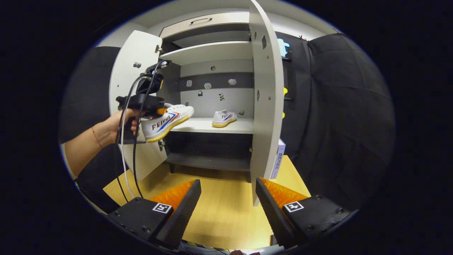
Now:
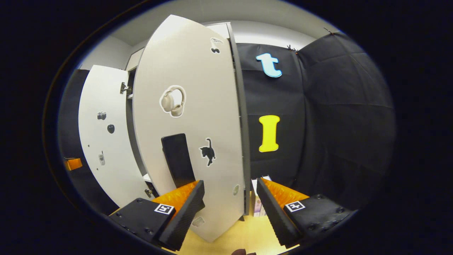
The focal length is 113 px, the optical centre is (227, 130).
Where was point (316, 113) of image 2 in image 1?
[320, 92]
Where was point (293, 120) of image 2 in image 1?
[299, 94]
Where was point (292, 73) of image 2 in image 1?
[302, 57]
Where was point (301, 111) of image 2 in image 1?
[307, 88]
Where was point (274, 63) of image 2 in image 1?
[286, 47]
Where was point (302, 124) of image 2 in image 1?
[307, 101]
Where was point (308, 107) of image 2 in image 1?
[314, 86]
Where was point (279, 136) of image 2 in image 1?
[286, 107]
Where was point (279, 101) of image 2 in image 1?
[288, 77]
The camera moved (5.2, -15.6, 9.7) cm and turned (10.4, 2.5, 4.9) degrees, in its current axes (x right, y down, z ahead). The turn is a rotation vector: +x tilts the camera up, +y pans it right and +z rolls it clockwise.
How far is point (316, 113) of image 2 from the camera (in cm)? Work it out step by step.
Match in image 1: (320, 92)
Lens distortion: too large to triangulate
Estimated depth ≈ 65.5 cm
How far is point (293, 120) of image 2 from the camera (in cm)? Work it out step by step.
Match in image 1: (299, 94)
Lens distortion: too large to triangulate
Estimated depth ≈ 78.0 cm
